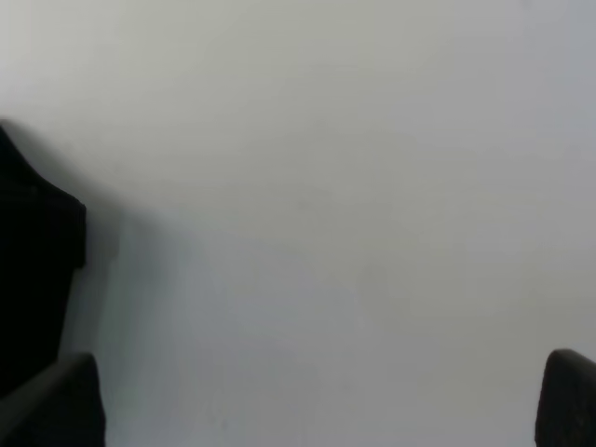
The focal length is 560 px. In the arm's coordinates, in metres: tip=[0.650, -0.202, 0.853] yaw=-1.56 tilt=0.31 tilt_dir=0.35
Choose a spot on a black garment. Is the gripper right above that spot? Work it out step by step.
Black garment: pixel (42, 219)
Going straight down, the gripper lands at: (337, 266)
Error right in the image ~ -0.123 m
Error up in the image ~ 0.023 m
Image right, in the arm's axes = (cos(yaw), sin(yaw)) = (cos(-1.56), sin(-1.56)) = (0.011, -1.000)
Image up, in the arm's axes = (-sin(yaw), cos(yaw)) = (1.000, 0.011)
Move = error right * image right + error up * image up = -0.123 * (0.011, -1.000) + 0.023 * (1.000, 0.011) = (0.022, 0.123) m
New position = tip + move = (0.650, -0.202) + (0.022, 0.123) = (0.672, -0.079) m
Distance to move = sqrt(0.022**2 + 0.123**2) = 0.125 m
Lined up (within 0.02 m)? 0.125 >= 0.02, so no
